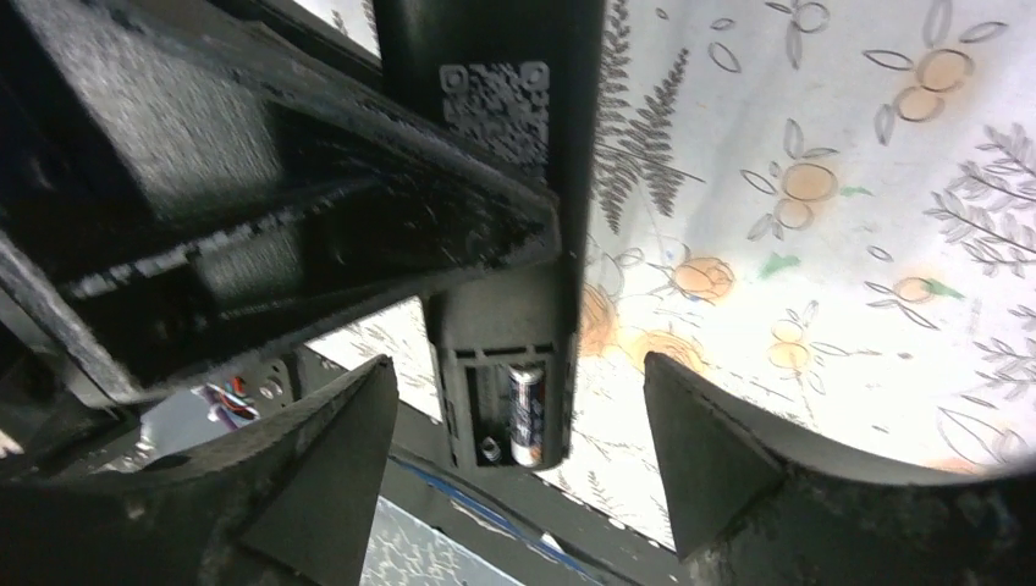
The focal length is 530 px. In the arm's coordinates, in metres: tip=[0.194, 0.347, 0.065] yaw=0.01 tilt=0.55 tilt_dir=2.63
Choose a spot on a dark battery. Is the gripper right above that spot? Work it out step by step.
Dark battery: at (527, 375)
Where the gripper would land: (520, 363)
Error right in the image ≈ 0.006 m
Error up in the image ≈ 0.004 m
Image right, in the arm's axes = (cos(yaw), sin(yaw)) = (cos(0.01), sin(0.01)) = (1.000, 0.010)
Image up, in the arm's axes = (-sin(yaw), cos(yaw)) = (-0.010, 1.000)
Move = error right × image right + error up × image up = 0.006 × (1.000, 0.010) + 0.004 × (-0.010, 1.000) = (0.006, 0.004) m
Target = tip + move = (0.194, 0.347) + (0.006, 0.004) = (0.200, 0.351) m
Length of the move = √(0.006² + 0.004²) = 0.007 m
Lined up (within 0.02 m)? 0.007 < 0.02, so yes
